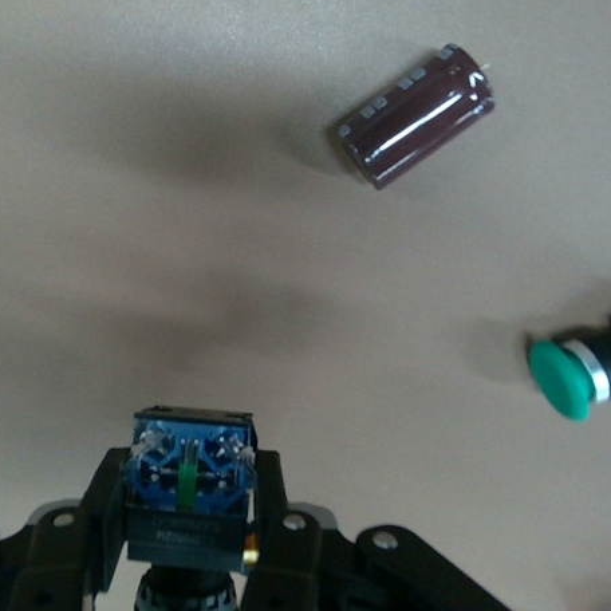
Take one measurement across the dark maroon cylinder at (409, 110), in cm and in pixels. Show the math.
True size ≈ 2.9 cm
Edge pixels: (391, 84), (436, 148)
Size in the image = √((436 - 391)² + (148 - 84)²) = 78 px
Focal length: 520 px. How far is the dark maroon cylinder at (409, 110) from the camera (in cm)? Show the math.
Depth = focal length · true size / size in the image = 520 · 2.9 / 78 = 19.3 cm
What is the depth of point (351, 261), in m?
0.239
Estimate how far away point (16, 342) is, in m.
0.264
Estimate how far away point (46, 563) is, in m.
0.101
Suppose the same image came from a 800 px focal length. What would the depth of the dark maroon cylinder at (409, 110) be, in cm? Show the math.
Depth = focal length · true size / size in the image = 800 · 2.9 / 78 = 29.7 cm
